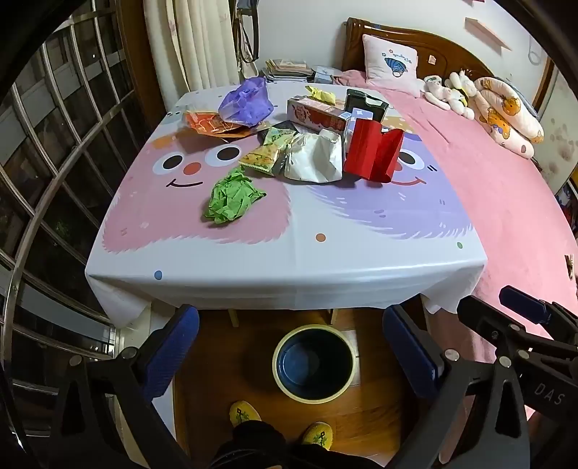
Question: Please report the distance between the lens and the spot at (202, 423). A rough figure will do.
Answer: Roughly 61 cm from the viewpoint.

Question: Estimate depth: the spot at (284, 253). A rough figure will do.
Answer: Maybe 26 cm.

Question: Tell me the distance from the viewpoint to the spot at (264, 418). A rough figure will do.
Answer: Estimated at 64 cm.

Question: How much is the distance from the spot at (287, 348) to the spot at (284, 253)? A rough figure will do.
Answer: About 57 cm.

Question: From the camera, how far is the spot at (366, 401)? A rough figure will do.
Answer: Roughly 67 cm.

